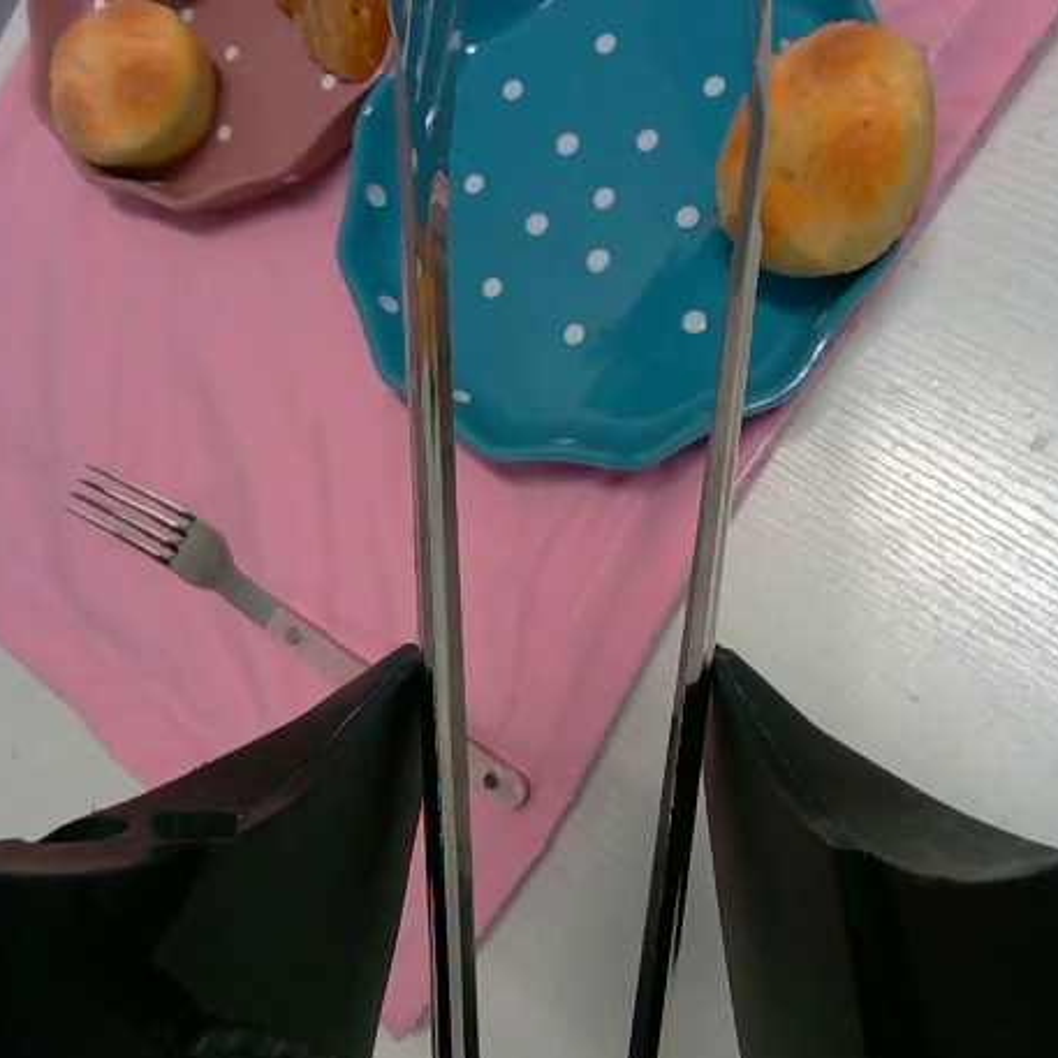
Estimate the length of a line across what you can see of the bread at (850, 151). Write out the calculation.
Real span ~ 4.5 cm
Edges: (766, 144), (932, 158)
Span in pixels = sqrt((932 - 766)**2 + (158 - 144)**2) = 167 px
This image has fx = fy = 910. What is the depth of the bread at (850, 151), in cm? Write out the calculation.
Depth = focal length * real span / span in pixels = 910 * 4.5 / 167 = 24.5 cm
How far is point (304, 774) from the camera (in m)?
0.09
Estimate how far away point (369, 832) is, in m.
0.11
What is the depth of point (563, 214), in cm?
31.4
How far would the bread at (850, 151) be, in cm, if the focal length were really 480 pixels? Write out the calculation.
Depth = focal length * real span / span in pixels = 480 * 4.5 / 167 = 12.9 cm
